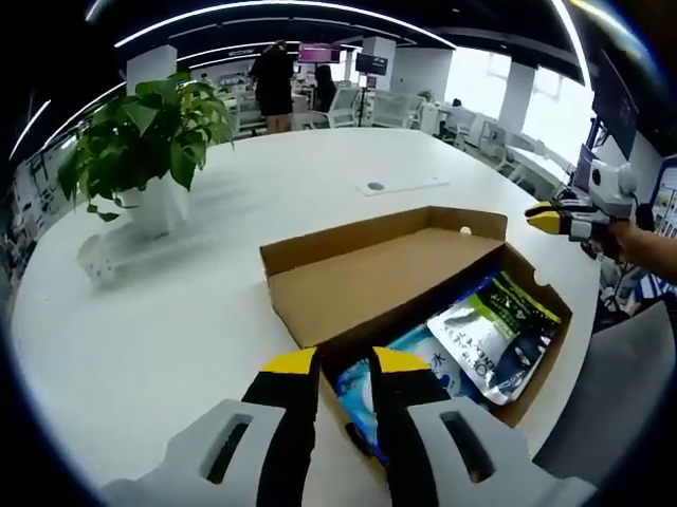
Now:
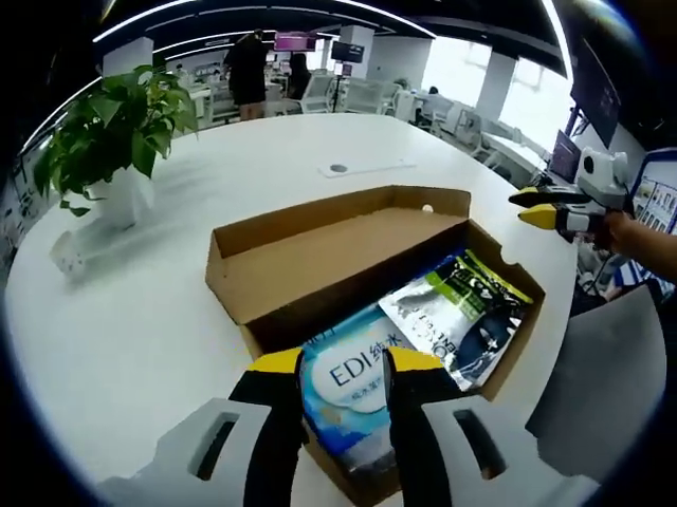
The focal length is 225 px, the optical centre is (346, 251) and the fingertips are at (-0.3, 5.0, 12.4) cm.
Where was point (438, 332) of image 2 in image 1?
[480, 350]
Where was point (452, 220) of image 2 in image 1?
[490, 243]
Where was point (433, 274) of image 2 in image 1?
[474, 296]
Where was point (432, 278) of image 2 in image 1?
[473, 300]
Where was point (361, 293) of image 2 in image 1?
[411, 314]
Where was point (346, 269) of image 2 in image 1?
[398, 292]
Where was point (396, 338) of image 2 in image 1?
[440, 357]
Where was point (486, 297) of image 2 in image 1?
[520, 317]
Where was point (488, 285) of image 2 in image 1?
[522, 306]
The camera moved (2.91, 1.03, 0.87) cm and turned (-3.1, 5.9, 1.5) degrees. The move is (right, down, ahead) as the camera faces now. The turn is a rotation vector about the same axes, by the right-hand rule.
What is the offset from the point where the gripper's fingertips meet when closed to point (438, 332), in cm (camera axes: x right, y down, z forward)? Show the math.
Same point in image 1: (480, 350)
Lens distortion: too large to triangulate
Depth by eye: about 18.1 cm
Right of the camera: about 8.4 cm
Down from the camera: about 7.3 cm
From the fingertips = (right, down, depth) - fingertips = (8.4, 7.3, 18.1) - (-0.3, 5.0, 12.4) = (8.7, 2.3, 5.7) cm
Between the fingers? no
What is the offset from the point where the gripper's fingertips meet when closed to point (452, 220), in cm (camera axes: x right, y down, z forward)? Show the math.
Same point in image 1: (490, 243)
Lens distortion: too large to triangulate
Depth by eye: about 26.7 cm
Right of the camera: about 13.8 cm
Down from the camera: about -4.1 cm
From the fingertips = (right, down, depth) - fingertips = (13.8, -4.1, 26.7) - (-0.3, 5.0, 12.4) = (14.1, -9.1, 14.3) cm
Between the fingers? no
